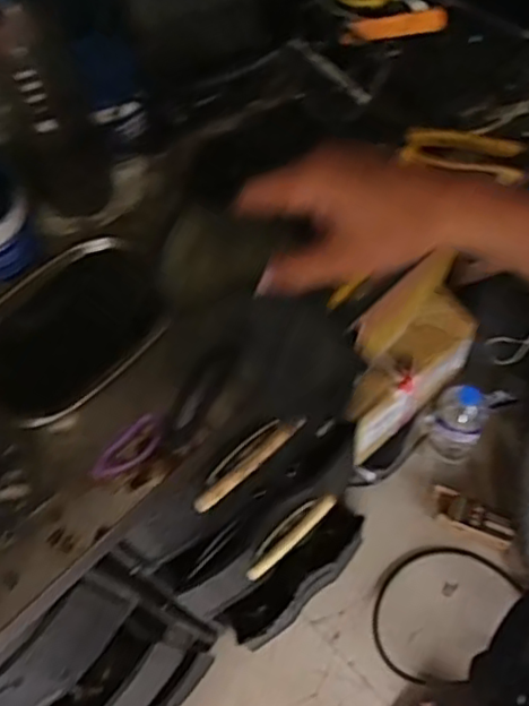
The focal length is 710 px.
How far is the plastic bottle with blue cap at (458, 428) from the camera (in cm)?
136.7
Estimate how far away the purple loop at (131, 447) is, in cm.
64.6
